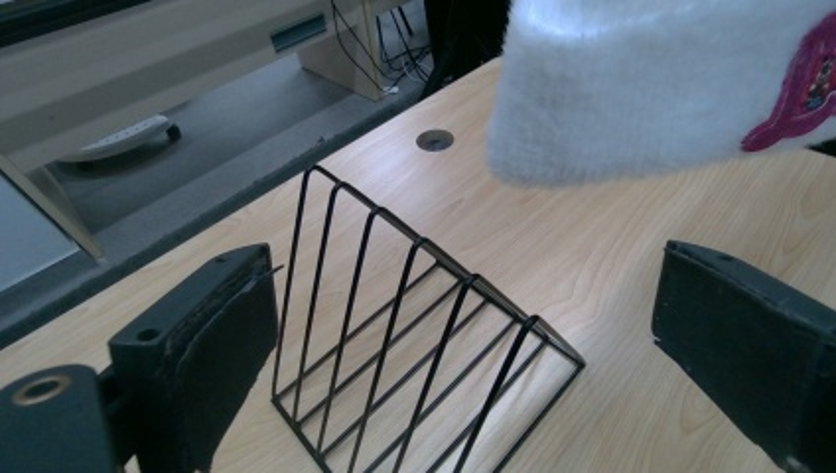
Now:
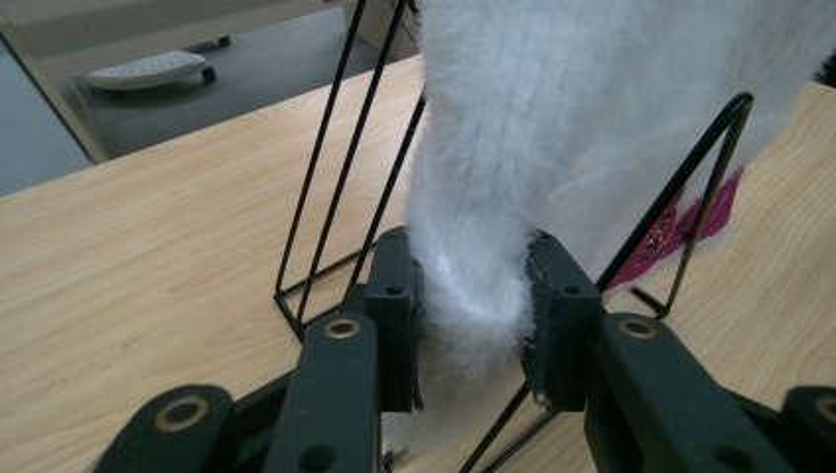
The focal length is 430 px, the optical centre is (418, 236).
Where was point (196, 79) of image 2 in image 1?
[161, 139]
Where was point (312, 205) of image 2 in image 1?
[292, 306]
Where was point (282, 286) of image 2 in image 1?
[277, 390]
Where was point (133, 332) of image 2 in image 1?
hidden
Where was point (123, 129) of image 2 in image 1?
[97, 200]
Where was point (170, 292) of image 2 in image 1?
hidden
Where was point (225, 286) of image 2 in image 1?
hidden
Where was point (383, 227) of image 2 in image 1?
[354, 318]
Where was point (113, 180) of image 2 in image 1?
[116, 305]
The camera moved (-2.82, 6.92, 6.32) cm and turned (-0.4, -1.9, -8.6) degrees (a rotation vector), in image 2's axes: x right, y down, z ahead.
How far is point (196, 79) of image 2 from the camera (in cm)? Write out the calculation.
Match in image 1: (161, 139)
Lens distortion: small
With the camera's turn undone = (161, 139) rotated by (0.4, 1.9, 8.6) degrees = (197, 102)
Disparity in y = 102 - 79 = 23 px
Pixels from centre = 102 - 236 = -134 px
Depth = (focal length × move down - pixels from centre × move ahead) / disparity = (430 × 6.92 - (-134) × 6.32) / 23 = (2975.6 - (-846.88)) / 23 = 3822.48 / 23 = 166.2 cm
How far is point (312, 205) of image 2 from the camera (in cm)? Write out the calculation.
Match in image 1: (292, 306)
Lens distortion: small
With the camera's turn undone = (292, 306) rotated by (0.4, 1.9, 8.6) degrees = (299, 284)
Disparity in y = 284 - 205 = 79 px
Pixels from centre = 284 - 236 = 48 px
Depth = (focal length × move down - pixels from centre × move ahead) / disparity = (430 × 6.92 - 48 × 6.32) / 79 = (2975.6 - 303.36) / 79 = 2672.24 / 79 = 33.8 cm
